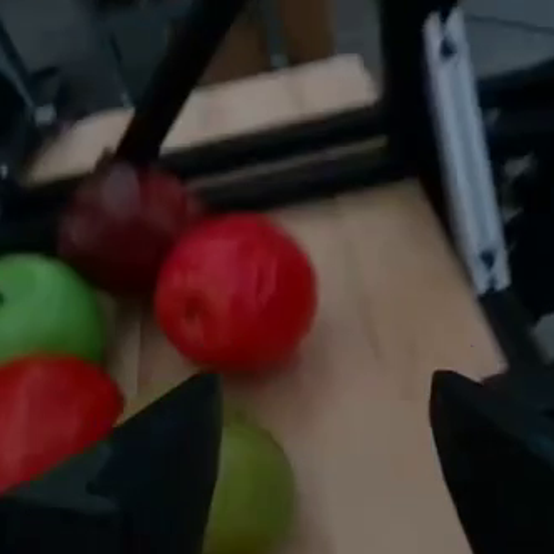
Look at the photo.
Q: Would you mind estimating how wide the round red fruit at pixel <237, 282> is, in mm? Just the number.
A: 77
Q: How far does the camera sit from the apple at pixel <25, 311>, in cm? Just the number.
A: 27.3
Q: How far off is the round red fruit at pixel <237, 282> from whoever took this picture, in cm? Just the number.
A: 25.3
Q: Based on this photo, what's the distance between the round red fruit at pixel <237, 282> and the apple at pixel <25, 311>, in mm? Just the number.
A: 112
